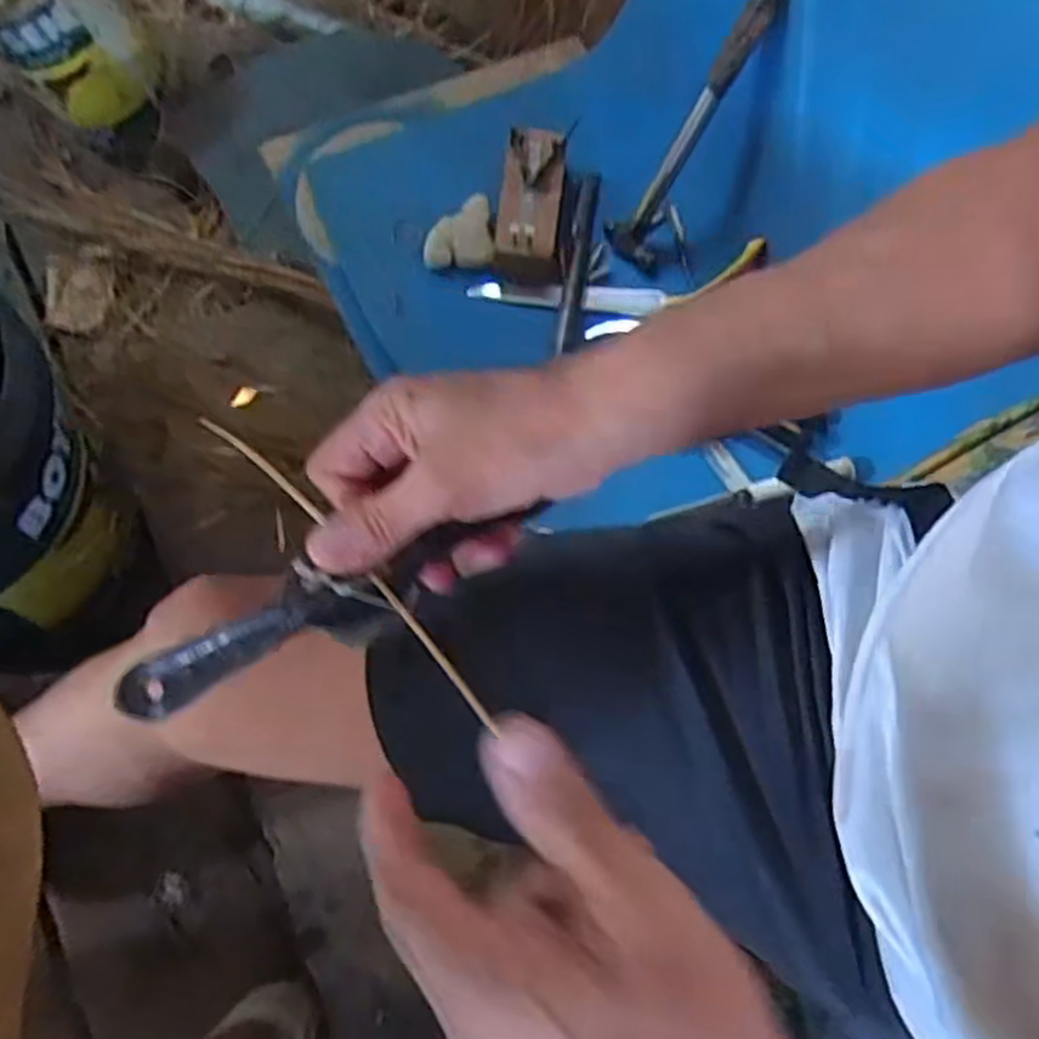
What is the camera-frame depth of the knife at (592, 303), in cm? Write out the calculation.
Opposite edges: (466, 291), (670, 303)
Physical size across the view ≈ 18.6 cm
Apparent size = √((670 − 466)² + (303 − 291)²) = 204 px
Focal length ≈ 840 px
Distance = focal length × physical size / apparent size = 840 × 18.6 / 204 = 76.6 cm
